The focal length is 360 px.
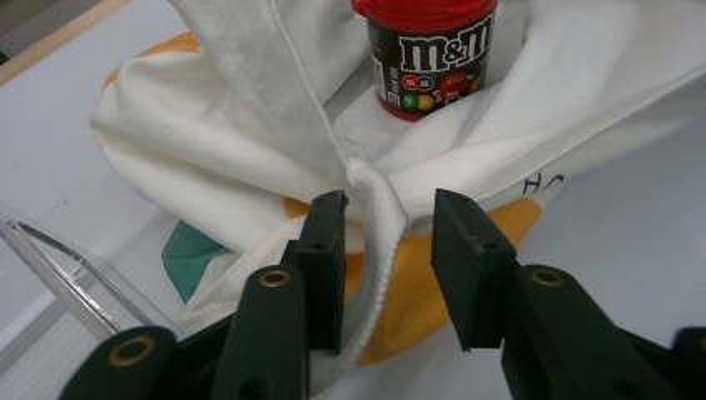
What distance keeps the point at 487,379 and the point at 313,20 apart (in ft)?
0.637

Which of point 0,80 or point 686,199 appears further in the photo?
point 0,80

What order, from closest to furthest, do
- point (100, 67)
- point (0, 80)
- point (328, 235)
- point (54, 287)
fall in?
point (328, 235) → point (54, 287) → point (100, 67) → point (0, 80)

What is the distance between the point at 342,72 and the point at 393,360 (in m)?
0.162

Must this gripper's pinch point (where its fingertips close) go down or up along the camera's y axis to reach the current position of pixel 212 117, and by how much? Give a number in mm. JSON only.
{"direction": "up", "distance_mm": 41}

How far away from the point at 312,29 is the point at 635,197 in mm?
183

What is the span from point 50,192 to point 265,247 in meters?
0.198

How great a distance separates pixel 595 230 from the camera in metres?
0.158

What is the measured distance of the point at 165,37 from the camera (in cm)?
30.6

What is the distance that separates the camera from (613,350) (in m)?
0.051

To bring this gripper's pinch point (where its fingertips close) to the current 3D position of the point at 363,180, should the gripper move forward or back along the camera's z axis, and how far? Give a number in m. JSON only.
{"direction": "back", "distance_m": 0.023}

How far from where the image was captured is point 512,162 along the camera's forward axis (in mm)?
140

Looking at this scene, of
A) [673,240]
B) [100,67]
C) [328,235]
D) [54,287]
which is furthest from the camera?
[100,67]

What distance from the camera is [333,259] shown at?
0.245 ft

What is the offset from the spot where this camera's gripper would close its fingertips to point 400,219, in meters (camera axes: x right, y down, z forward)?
(0.001, -0.003, -0.031)

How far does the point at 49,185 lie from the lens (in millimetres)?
227

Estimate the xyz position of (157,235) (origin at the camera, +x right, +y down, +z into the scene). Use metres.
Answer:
(-0.105, 0.019, 0.191)

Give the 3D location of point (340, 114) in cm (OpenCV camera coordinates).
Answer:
(-0.8, -5.1, 21.7)

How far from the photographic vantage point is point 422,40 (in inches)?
6.40

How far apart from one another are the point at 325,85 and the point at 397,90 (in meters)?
0.045

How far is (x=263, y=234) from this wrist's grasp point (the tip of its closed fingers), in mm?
39

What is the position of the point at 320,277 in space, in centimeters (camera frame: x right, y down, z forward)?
(-0.7, 1.6, 7.4)

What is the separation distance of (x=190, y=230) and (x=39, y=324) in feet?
0.282

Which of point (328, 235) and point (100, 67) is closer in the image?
point (328, 235)

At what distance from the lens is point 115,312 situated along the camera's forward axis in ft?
0.556

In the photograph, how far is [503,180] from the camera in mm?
135

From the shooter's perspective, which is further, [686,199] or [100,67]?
[100,67]
